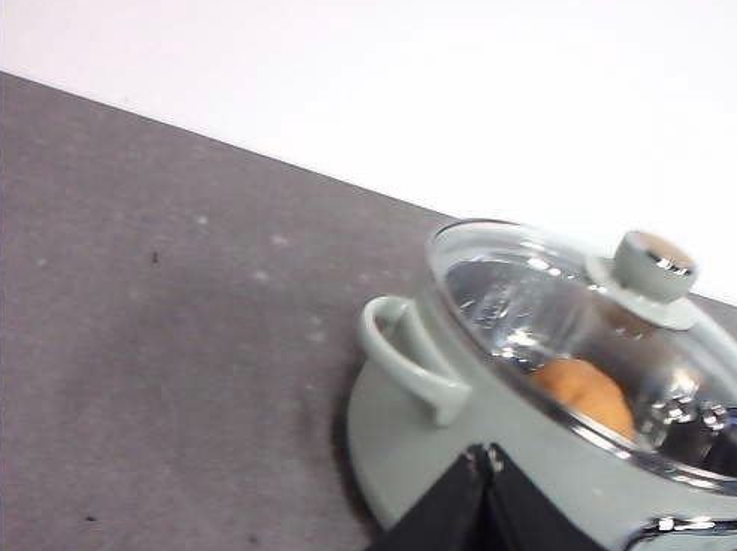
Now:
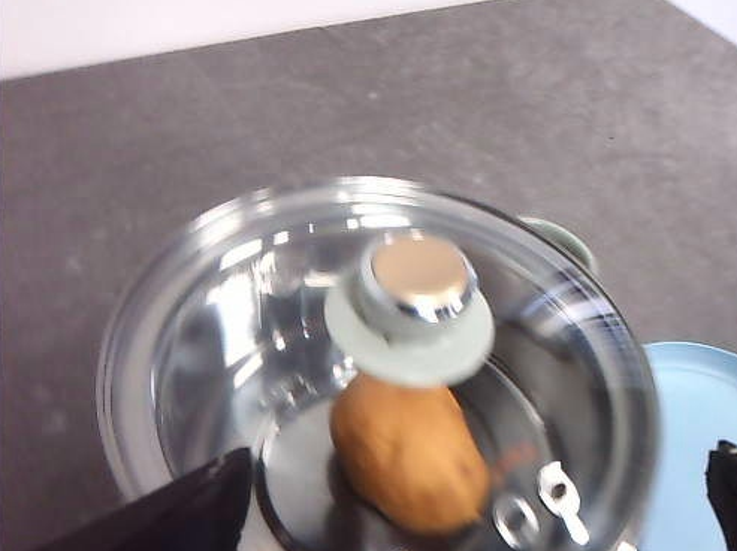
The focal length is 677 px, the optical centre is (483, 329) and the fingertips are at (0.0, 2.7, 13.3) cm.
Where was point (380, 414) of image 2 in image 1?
[572, 377]
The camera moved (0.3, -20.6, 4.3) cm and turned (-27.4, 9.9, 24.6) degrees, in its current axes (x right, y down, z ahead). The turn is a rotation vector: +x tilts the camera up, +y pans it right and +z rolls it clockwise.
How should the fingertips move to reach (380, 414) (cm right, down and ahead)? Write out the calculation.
Same point in image 1: (572, 377)
Lens distortion: small
With the camera's turn undone = (572, 377) rotated by (27.4, -9.9, -24.6) degrees = (397, 27)
Disparity in y = 27 - 414 = -387 px
Pixels from centre = 27 - 329 = -302 px
Depth = (focal length * move down - pixels from centre * move ahead) / disparity = (677 * (-20.6) - (-302) * 4.3) / (-387) = (-13946.2 - (-1298.6)) / (-387) = -12647.6 / (-387) = 32.7 cm
Right of the camera = (x - centre x) * depth / focal length = (380 - 483) * 32.7 / 677 = -5.0 cm
Down from the camera = (y - centre y) * depth / focal length = (414 - 329) * 32.7 / 677 = 4.1 cm
From the fingertips = (right, down, depth) - fingertips = (-5.0, 4.1, 32.7) - (0.0, 2.7, 13.3) = (-5.0, 1.4, 19.4) cm
Between the fingers? no
